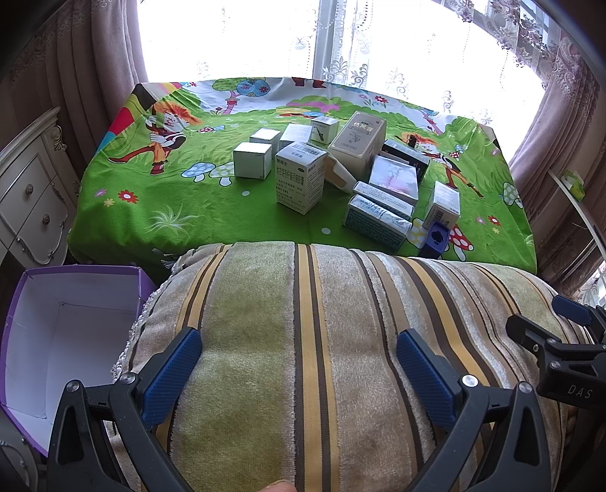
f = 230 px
Which way the green cartoon-print cloth seen at (161, 192) moves to reach the tall beige box seen at (299, 163), left or right in the image: right.
the depth move for the striped plush cushion seen at (297, 390) to reach the tall beige box seen at (299, 163), relative to the camera, is farther
Left/right direction to push the striped plush cushion seen at (297, 390) to the green cartoon-print cloth seen at (161, 192): left.
